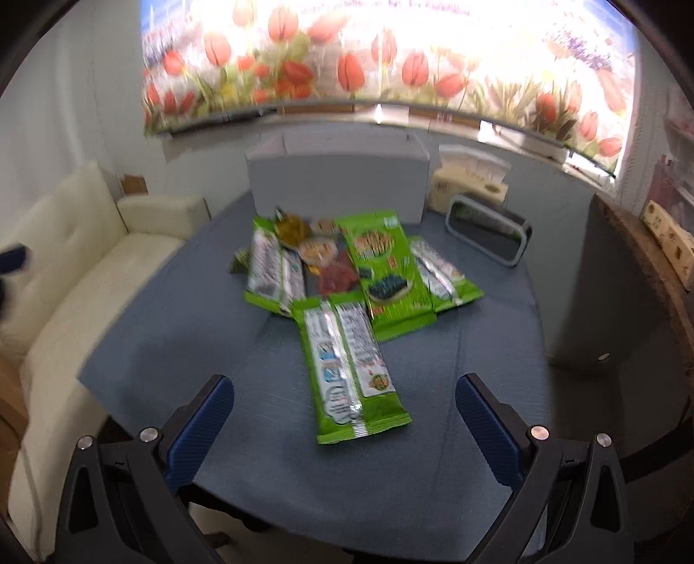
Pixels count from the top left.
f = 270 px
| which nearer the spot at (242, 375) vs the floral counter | not in the image |
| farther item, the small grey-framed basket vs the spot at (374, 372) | the small grey-framed basket |
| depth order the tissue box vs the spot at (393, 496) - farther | the tissue box |
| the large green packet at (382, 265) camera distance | 0.293 m |
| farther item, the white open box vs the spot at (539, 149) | the spot at (539, 149) |
